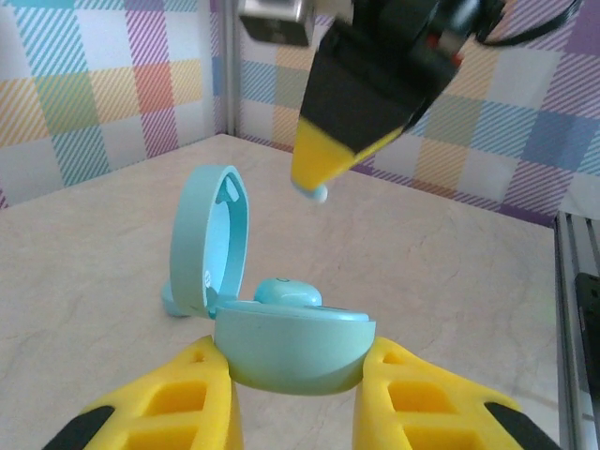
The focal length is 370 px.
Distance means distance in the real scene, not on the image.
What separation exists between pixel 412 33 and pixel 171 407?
168 millimetres

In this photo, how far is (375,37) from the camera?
18.0cm

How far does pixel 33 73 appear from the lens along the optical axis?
1.744 feet

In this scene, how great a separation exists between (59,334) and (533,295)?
526mm

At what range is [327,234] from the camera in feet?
1.749

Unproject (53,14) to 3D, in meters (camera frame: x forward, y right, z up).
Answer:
(0.533, -0.352, 0.310)

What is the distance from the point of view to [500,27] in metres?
0.591

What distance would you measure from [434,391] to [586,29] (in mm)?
708

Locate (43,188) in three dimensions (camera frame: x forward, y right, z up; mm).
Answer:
(589, -406, 60)

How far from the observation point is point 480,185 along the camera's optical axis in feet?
2.319

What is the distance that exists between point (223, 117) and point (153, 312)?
654 millimetres

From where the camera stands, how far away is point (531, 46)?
0.584 m

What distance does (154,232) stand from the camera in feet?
1.652

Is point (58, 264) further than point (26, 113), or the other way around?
point (26, 113)

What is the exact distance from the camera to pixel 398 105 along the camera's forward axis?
0.593 ft

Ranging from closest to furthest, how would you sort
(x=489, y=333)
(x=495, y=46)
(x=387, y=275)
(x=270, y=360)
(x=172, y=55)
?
(x=270, y=360), (x=495, y=46), (x=489, y=333), (x=387, y=275), (x=172, y=55)

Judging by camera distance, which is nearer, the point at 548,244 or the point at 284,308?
the point at 284,308

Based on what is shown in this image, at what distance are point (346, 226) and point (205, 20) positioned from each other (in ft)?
1.855

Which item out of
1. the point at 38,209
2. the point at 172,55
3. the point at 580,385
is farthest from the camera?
the point at 172,55

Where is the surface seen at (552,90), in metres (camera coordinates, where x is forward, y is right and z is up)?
(0.593, 0.420, 0.221)

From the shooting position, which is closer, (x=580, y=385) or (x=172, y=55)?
(x=580, y=385)

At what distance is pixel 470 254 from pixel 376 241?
0.433ft

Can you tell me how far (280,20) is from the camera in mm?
209
